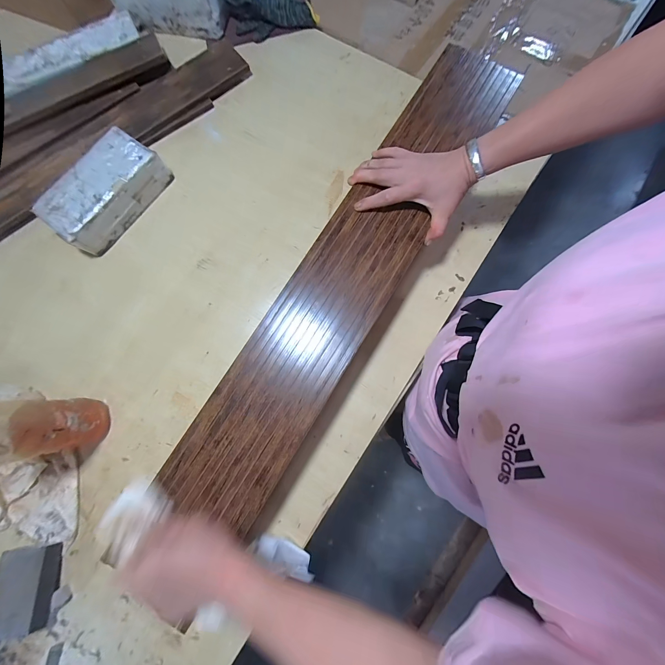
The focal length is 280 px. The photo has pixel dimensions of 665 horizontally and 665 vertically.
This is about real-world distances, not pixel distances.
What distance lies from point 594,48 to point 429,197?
595 mm

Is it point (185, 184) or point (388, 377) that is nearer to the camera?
point (388, 377)

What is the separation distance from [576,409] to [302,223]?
0.46 metres

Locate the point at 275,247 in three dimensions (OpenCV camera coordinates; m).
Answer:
(-0.102, -0.150, 0.506)

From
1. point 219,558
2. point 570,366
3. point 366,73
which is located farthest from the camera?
point 366,73

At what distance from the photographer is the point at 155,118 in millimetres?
539

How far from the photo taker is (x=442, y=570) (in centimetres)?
110.3

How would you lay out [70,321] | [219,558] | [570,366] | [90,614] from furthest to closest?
[70,321] > [90,614] > [219,558] > [570,366]

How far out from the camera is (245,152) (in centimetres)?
55.2

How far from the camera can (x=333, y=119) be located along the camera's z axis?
56.4 cm

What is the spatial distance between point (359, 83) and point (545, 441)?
2.256 ft

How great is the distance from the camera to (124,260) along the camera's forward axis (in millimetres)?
506

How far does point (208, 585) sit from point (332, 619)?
129 millimetres

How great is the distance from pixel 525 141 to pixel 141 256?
59.5cm

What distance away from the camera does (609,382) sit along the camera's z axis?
0.17 meters

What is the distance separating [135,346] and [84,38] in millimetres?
615

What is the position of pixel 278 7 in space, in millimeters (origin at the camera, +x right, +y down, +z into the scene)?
(-109, -654, 572)

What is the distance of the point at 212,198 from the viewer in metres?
0.53

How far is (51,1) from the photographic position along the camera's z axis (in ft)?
1.86

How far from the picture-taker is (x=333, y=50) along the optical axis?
59.1 centimetres

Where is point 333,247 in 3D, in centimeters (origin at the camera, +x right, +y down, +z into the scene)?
(0.1, -12.1, 40.7)

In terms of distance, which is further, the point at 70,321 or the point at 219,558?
the point at 70,321

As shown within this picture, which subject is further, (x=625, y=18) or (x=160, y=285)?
(x=625, y=18)
